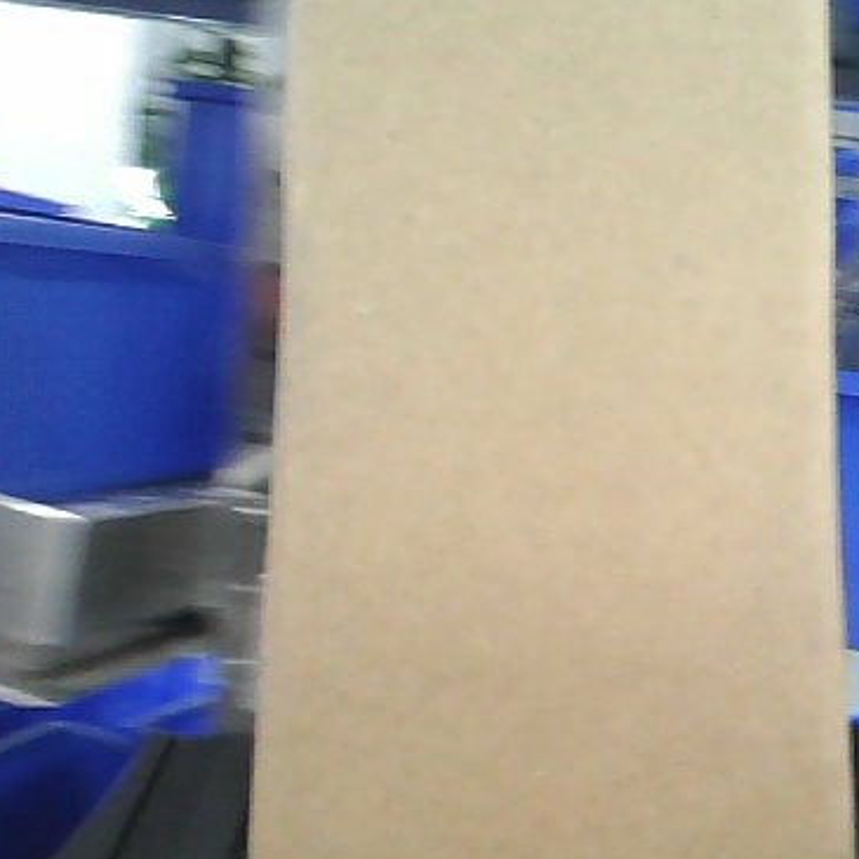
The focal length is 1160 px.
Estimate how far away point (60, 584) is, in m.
0.61
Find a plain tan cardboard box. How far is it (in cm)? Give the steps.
Pixel: (549, 434)
Endpoints: (271, 527), (836, 527)
Size in pixels = 836 - 271 = 565 px
True size ≈ 4.2 cm
Distance from the camera = focal length * true size / size in pixels = 1160 * 4.2 / 565 = 8.6 cm
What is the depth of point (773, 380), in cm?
8.8
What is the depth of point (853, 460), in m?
0.67
